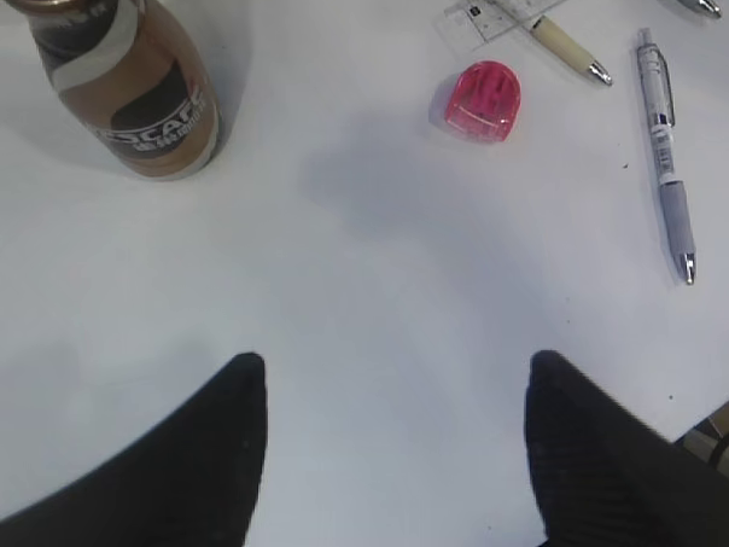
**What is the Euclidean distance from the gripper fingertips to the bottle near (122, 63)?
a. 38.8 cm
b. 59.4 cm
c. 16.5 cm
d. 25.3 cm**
c. 16.5 cm

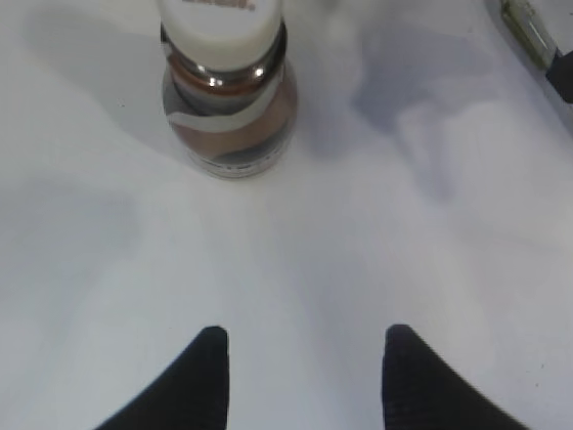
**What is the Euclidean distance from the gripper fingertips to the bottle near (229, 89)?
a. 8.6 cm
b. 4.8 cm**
a. 8.6 cm

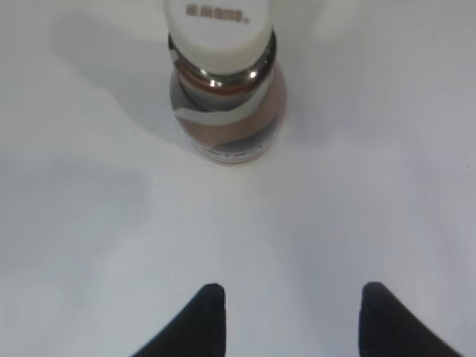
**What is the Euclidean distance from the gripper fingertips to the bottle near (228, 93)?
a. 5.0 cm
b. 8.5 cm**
b. 8.5 cm

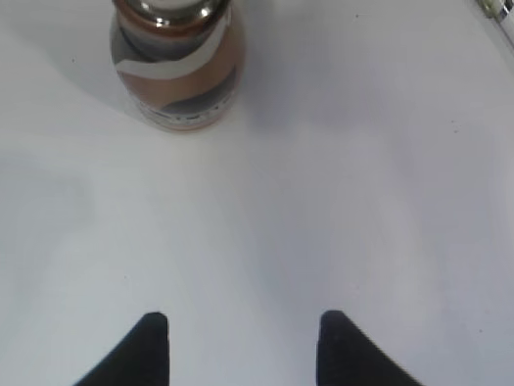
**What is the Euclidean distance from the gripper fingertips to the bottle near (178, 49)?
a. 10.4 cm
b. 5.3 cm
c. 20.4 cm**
a. 10.4 cm

